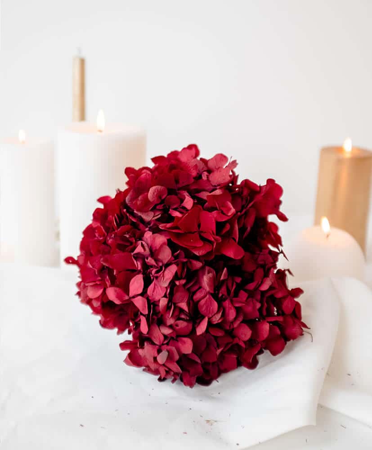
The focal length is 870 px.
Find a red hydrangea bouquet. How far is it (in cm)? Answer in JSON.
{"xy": [190, 269], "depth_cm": 69.7}
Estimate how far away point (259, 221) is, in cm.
74.8
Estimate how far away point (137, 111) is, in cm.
136.3
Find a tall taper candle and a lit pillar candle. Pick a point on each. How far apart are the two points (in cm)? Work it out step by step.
Tall taper candle: at (78, 88), depth: about 115.0 cm
Lit pillar candle: at (92, 172), depth: about 91.5 cm
Offset in the image plane: about 13.2 cm
Depth offset = 115.0 - 91.5 = 23.5 cm
Total distance = sqrt(offset in the image plane^2 + depth offset^2) = sqrt(13.2^2 + 23.5^2) = 27.0 cm
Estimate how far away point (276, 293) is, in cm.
71.7
